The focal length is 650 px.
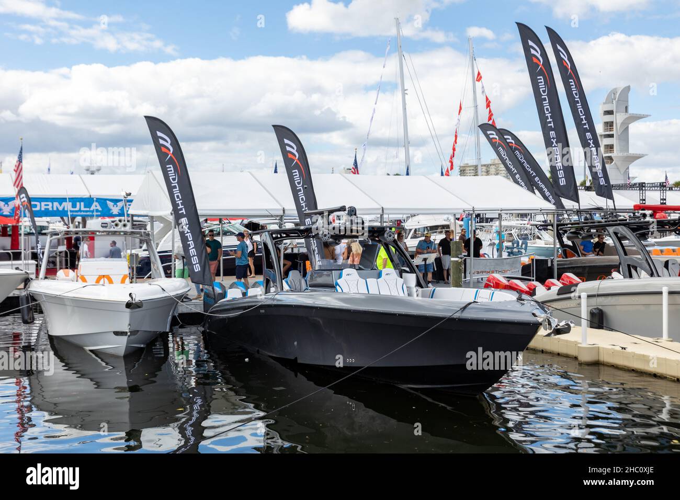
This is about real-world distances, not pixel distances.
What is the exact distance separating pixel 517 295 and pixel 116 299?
223 inches

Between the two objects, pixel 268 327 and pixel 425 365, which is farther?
pixel 268 327

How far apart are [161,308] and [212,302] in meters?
1.17

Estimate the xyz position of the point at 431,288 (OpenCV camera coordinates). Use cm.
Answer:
(126, 53, 896)

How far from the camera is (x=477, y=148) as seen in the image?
30.8 meters

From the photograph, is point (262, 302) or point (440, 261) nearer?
point (262, 302)

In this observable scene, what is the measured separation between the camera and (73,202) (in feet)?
58.1

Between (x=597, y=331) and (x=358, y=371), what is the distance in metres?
4.32

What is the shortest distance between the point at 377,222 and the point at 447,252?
4713 mm

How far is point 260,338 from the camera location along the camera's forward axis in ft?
29.9

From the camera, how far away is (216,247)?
50.1 ft

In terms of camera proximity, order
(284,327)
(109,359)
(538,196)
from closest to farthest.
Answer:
(284,327) → (109,359) → (538,196)

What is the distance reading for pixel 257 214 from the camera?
13734mm

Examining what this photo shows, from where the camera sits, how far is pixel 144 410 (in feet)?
23.8

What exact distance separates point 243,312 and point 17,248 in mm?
12938

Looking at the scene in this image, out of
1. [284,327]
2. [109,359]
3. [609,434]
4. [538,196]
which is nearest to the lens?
[609,434]

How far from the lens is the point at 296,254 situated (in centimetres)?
1141

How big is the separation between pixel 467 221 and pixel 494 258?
18.1 m

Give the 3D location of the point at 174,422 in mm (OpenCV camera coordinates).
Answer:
(-1711, 1787, 6723)

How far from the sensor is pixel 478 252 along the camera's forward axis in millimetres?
17484

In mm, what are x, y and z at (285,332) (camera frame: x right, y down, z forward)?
(-703, 1069, 8414)

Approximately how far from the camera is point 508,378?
841 cm

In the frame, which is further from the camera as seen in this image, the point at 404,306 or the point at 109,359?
the point at 109,359
